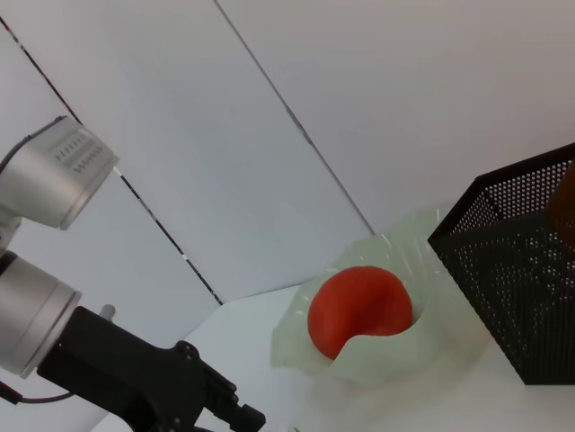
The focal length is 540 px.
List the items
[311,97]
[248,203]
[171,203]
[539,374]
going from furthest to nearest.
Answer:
[171,203], [248,203], [311,97], [539,374]

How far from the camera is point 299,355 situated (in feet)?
1.500

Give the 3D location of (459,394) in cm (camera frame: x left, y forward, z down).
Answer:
(-10.8, 35.8, 11.6)

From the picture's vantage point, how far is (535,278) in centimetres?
27.8

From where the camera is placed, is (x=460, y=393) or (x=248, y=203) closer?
(x=460, y=393)

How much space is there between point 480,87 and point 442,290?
17.9 centimetres

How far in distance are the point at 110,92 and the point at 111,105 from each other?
0.94 inches

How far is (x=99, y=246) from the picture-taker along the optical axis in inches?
33.82

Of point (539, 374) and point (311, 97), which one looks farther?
point (311, 97)

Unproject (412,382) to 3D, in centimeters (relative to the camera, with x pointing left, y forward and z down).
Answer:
(-8.7, 40.1, 12.1)

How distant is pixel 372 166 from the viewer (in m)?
0.579

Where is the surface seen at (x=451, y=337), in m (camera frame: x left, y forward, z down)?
(-0.120, 0.415, 0.091)

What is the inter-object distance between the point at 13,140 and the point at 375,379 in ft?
2.203

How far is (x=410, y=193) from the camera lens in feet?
1.862

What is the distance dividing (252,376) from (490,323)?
1.109 ft

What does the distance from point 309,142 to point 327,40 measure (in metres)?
0.126

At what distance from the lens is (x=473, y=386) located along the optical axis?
14.01 inches

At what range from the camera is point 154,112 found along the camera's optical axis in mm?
764

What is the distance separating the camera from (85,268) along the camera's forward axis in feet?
2.760

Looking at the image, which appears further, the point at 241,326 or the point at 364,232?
the point at 241,326

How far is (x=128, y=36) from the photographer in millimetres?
710

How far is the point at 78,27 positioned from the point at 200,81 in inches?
8.79

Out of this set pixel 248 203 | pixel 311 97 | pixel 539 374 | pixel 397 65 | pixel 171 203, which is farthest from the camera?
pixel 171 203
